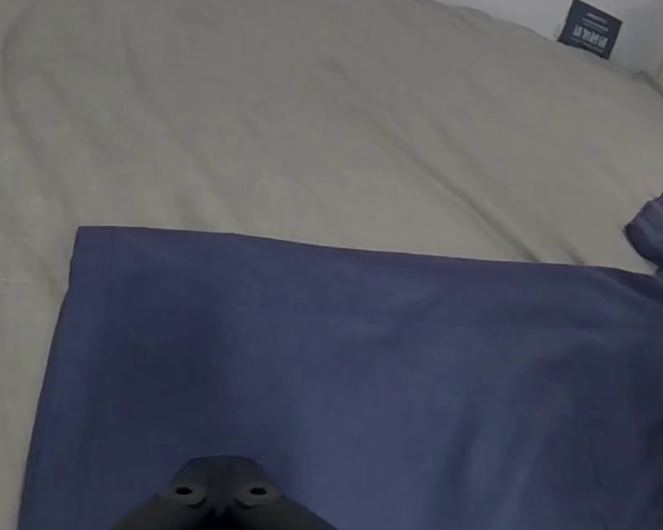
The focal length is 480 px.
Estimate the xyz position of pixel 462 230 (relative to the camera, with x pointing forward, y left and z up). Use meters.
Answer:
(0.315, -0.089, 0.022)

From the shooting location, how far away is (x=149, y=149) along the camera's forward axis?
0.918 feet

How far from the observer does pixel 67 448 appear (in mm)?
152

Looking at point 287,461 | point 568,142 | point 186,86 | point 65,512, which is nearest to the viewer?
point 65,512

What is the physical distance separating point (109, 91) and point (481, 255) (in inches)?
11.42

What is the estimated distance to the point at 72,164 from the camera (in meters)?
0.25

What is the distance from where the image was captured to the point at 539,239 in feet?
1.11

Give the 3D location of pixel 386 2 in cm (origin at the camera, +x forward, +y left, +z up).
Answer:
(72.0, -11.1, 43.0)

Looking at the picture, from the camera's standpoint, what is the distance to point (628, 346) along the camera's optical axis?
0.928 feet

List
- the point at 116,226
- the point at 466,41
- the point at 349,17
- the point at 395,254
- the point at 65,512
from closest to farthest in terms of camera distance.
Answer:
the point at 65,512 → the point at 116,226 → the point at 395,254 → the point at 349,17 → the point at 466,41

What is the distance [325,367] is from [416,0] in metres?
0.83

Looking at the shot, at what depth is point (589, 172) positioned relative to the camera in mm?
458

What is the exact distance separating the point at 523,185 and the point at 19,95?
1.345ft

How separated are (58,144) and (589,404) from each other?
0.35 m

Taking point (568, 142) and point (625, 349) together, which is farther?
point (568, 142)

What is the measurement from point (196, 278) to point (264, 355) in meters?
0.05

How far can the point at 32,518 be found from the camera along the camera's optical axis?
0.13 meters

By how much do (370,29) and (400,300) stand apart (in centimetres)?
45.8

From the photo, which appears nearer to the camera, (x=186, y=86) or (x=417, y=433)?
(x=417, y=433)

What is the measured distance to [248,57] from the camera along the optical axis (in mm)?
413

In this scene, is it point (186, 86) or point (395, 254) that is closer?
point (395, 254)

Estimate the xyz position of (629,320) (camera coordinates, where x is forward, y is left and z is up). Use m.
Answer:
(0.302, -0.214, -0.039)

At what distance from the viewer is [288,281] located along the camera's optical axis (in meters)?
0.23
